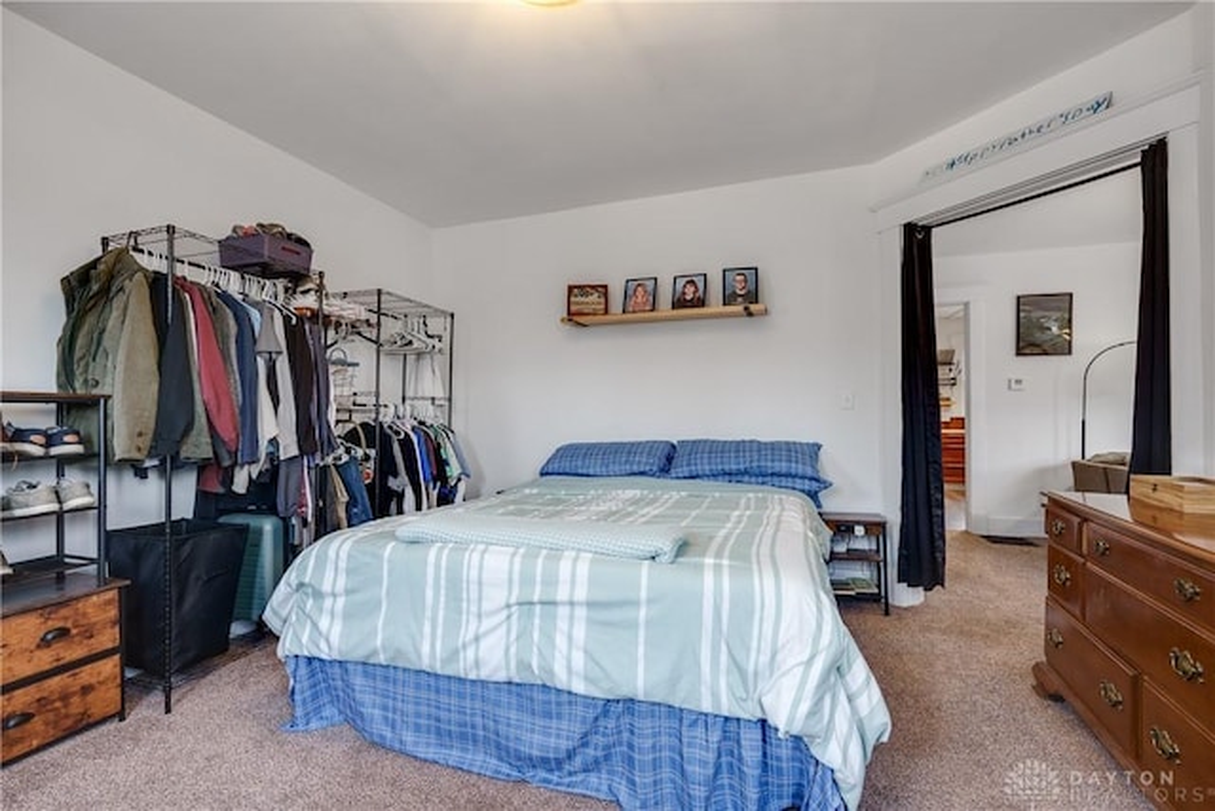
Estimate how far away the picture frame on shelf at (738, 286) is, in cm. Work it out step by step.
Endpoints: (739, 267), (739, 305)
Actual size ~ 22.9 cm
Apparent size = 305 - 267 = 38 px
Focal length ~ 590 px
Depth = focal length * actual size / apparent size = 590 * 22.9 / 38 = 355.6 cm
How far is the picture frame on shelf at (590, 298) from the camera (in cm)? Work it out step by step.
Endpoints: (566, 300), (608, 300)
Actual size ~ 27.2 cm
Apparent size = 608 - 566 = 42 px
Depth = focal length * actual size / apparent size = 590 * 27.2 / 42 = 382.1 cm
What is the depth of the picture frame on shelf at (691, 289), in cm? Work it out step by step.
Endpoints: (688, 274), (688, 308)
Actual size ~ 21.4 cm
Apparent size = 308 - 274 = 34 px
Depth = focal length * actual size / apparent size = 590 * 21.4 / 34 = 371.4 cm
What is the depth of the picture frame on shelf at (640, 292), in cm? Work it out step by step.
Endpoints: (640, 277), (640, 313)
Actual size ~ 22.8 cm
Apparent size = 313 - 277 = 36 px
Depth = focal length * actual size / apparent size = 590 * 22.8 / 36 = 373.7 cm
